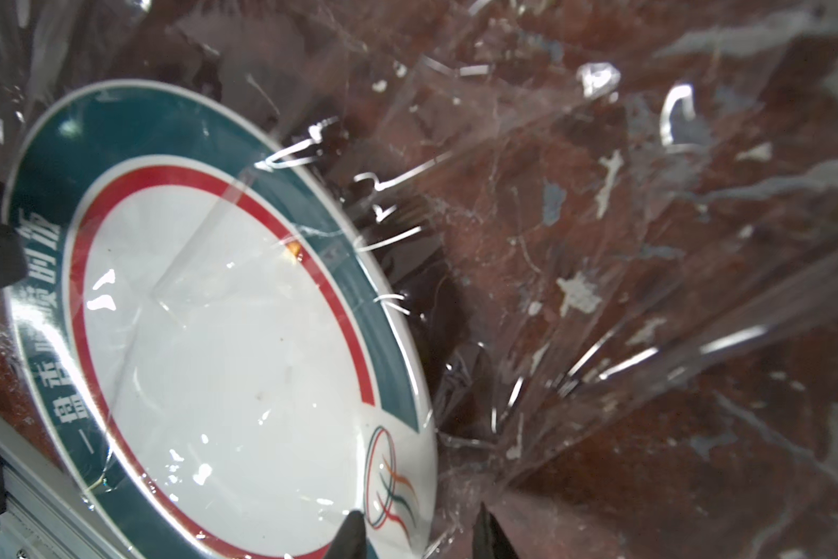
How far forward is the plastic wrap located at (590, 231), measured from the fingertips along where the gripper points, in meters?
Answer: 0.019 meters
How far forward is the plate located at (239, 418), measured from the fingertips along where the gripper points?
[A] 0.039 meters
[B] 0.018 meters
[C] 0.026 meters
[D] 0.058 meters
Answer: [A] 0.039 meters
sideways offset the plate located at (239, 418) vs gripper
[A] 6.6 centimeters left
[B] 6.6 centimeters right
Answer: [A] 6.6 centimeters left
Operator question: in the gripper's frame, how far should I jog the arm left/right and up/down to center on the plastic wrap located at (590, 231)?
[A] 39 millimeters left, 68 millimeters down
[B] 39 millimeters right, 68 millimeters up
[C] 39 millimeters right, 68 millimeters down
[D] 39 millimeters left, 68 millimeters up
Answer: [B] 39 millimeters right, 68 millimeters up
